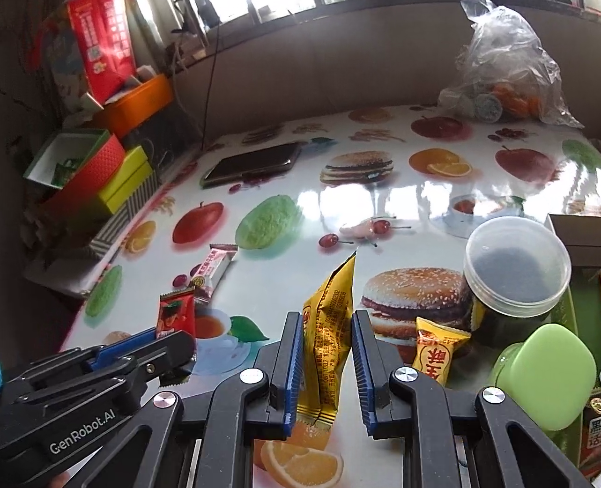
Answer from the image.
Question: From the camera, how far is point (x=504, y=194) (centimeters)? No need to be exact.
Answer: 24 centimeters

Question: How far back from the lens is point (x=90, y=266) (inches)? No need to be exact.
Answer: 17 inches

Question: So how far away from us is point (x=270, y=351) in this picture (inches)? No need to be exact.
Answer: 4 inches

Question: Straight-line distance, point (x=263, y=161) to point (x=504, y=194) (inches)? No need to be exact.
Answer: 13 inches

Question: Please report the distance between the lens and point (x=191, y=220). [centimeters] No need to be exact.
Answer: 39 centimeters

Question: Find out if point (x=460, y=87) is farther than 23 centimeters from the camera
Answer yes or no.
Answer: yes

